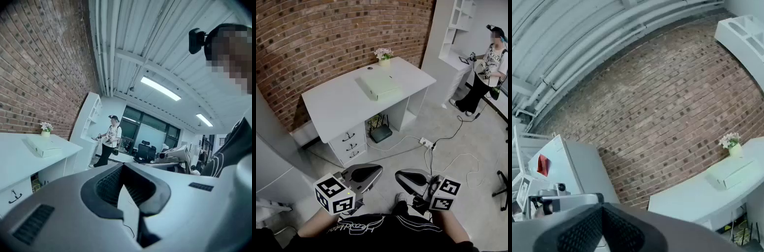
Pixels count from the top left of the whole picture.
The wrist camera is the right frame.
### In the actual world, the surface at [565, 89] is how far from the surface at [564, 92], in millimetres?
The distance is about 53 mm.

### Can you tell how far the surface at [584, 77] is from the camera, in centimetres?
About 152.8 cm.

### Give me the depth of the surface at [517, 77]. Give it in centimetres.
About 101.2 cm.

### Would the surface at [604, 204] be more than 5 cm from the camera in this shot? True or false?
True.

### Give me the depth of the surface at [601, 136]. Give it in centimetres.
Roughly 124.5 cm.

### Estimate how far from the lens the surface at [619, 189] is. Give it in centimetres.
Its depth is about 106.0 cm.

